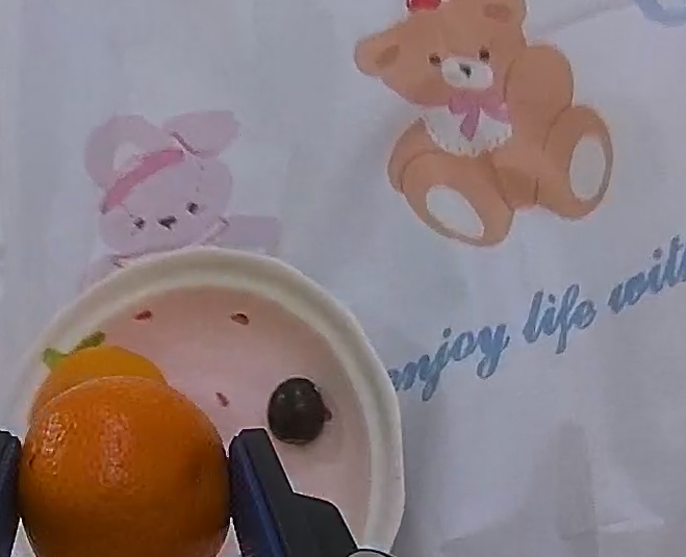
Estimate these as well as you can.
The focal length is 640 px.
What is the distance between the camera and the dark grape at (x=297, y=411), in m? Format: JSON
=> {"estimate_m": 0.248}
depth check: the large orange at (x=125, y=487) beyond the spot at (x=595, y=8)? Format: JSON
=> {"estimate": false}
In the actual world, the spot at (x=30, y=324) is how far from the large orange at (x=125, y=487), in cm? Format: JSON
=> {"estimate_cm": 24.2}
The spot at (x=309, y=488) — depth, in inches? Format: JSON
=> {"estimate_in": 9.8}
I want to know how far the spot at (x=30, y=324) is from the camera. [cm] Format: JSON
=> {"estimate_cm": 30.3}
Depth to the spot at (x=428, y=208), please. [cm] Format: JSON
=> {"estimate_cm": 27.3}
